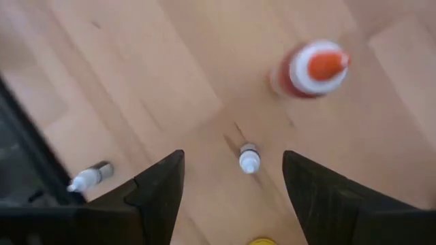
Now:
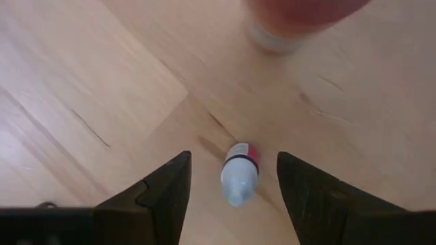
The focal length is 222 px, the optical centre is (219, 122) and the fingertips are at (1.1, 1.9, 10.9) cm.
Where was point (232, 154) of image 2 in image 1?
[246, 148]
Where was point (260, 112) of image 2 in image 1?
[264, 127]
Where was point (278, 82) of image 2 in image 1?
[278, 113]
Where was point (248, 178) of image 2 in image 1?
[256, 164]
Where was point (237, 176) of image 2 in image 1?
[249, 162]
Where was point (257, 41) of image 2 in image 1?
[272, 85]
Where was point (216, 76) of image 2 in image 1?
[242, 100]
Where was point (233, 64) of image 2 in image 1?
[254, 96]
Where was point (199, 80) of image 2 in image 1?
[231, 100]
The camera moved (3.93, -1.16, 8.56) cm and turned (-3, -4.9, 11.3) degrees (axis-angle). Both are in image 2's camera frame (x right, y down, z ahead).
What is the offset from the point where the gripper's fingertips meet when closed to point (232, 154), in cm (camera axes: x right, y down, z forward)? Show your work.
Match in image 1: (246, 148)
Lens distortion: small
Without the rotation = (246, 148) rotated by (3, 4.9, -11.3) degrees = (269, 129)
Disparity in x = 269 - 232 = 37 px
Pixels from centre = 269 - 219 = 50 px
Depth = (focal length × move right - pixels from centre × move ahead) / disparity = (222 × 3.93 - 50 × 8.56) / 37 = (872.46 - 428) / 37 = 444.46 / 37 = 12.0 cm
Right of the camera = (x - centre x) × depth / focal length = (232 - 219) × 12.0 / 222 = 0.7 cm
Down from the camera = (y - centre y) × depth / focal length = (154 - 122) × 12.0 / 222 = 1.7 cm
Offset = (right, down, depth) - fingertips = (0.7, 1.7, 12.0) - (1.1, 1.9, 10.9) = (-0.4, -0.2, 1.1) cm
Between the fingers? maybe
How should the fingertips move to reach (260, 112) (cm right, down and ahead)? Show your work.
Match in image 1: (264, 127)
Lens distortion: small
Without the rotation = (264, 127) rotated by (3, 4.9, -11.3) degrees = (283, 104)
Disparity in x = 283 - 260 = 23 px
Pixels from centre = 283 - 219 = 64 px
Depth = (focal length × move right - pixels from centre × move ahead) / disparity = (222 × 3.93 - 64 × 8.56) / 23 = (872.46 - 547.84) / 23 = 324.62 / 23 = 14.1 cm
Right of the camera = (x - centre x) × depth / focal length = (260 - 219) × 14.1 / 222 = 2.6 cm
Down from the camera = (y - centre y) × depth / focal length = (112 - 122) × 14.1 / 222 = -0.6 cm
Offset = (right, down, depth) - fingertips = (2.6, -0.6, 14.1) - (1.1, 1.9, 10.9) = (1.5, -2.5, 3.2) cm
Between the fingers? no
